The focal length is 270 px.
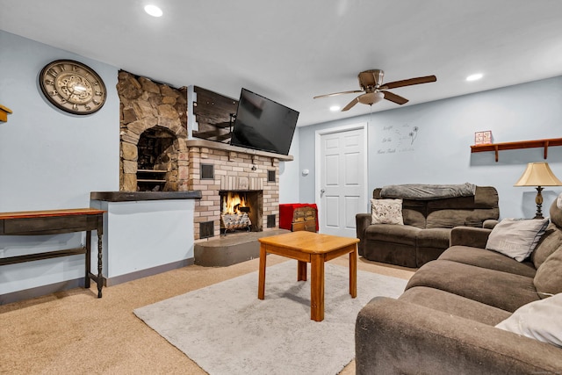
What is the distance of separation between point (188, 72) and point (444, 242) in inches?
138

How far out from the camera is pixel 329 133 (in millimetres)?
5293

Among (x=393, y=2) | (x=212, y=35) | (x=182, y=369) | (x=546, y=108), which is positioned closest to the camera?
(x=182, y=369)

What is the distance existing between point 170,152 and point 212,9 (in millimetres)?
2022

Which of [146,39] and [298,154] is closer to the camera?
[146,39]

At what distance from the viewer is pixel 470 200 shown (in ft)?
11.4

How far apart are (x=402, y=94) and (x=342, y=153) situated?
1.58 meters

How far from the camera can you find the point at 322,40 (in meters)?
2.45

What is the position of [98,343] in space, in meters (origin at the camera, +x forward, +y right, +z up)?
(1.68, -1.13, -0.97)

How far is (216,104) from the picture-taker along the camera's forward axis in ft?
12.6

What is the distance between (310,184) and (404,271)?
2.78 metres

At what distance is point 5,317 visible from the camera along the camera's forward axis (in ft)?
6.62

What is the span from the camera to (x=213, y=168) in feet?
12.3

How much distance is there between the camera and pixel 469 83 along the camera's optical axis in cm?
344

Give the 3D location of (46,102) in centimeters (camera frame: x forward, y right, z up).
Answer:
(250, -217, 79)

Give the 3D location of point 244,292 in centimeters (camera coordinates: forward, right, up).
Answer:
(247, -33, -95)

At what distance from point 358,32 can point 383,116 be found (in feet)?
8.21

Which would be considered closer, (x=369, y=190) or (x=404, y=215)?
(x=404, y=215)

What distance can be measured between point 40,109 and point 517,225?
417 centimetres

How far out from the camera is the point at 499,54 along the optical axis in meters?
2.70

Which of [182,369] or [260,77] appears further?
[260,77]

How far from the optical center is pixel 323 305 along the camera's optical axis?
1.94 meters

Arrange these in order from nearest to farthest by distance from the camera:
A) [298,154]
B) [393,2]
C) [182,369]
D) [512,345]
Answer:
[512,345] → [182,369] → [393,2] → [298,154]
